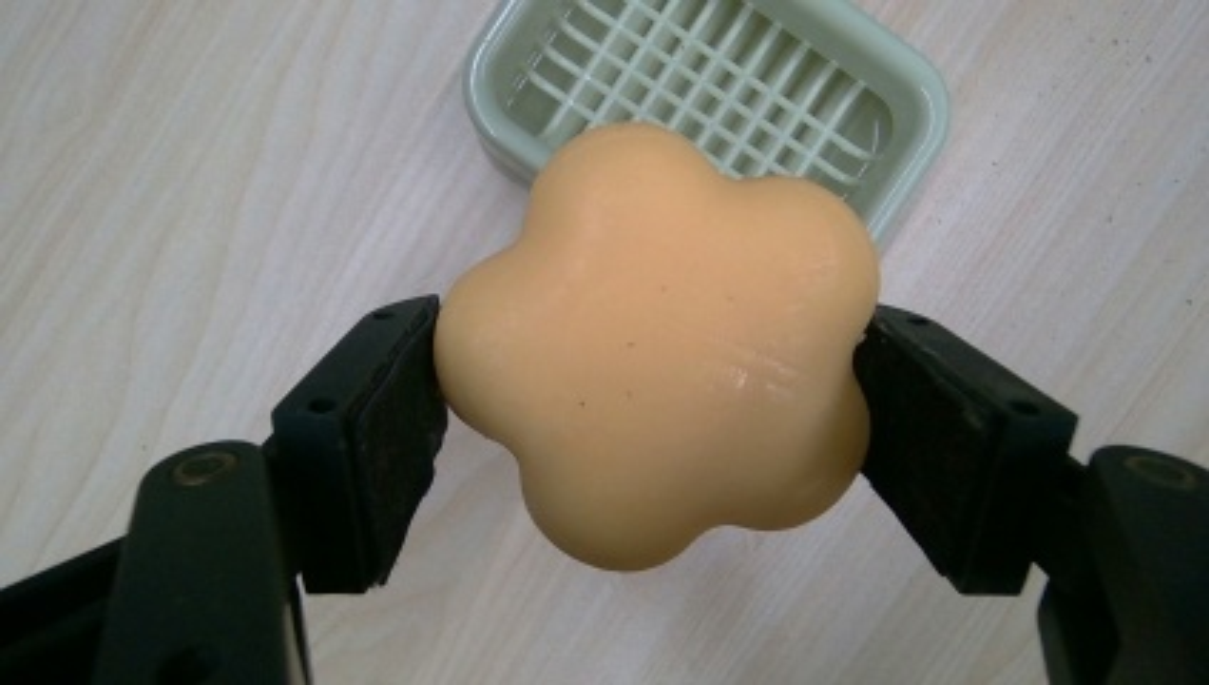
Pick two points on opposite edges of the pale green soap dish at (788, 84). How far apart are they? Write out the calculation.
Actual size ≈ 12.8 cm
Edges: (475, 51), (941, 137)
Size in the image = √((941 - 475)² + (137 - 51)²) = 474 px
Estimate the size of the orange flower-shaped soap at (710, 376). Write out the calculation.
Actual size ≈ 5.9 cm
Edges: (457, 285), (867, 433)
Size in the image = √((867 - 457)² + (433 - 285)²) = 436 px
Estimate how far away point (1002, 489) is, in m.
0.069
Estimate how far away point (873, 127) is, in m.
0.183
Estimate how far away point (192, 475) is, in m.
0.066
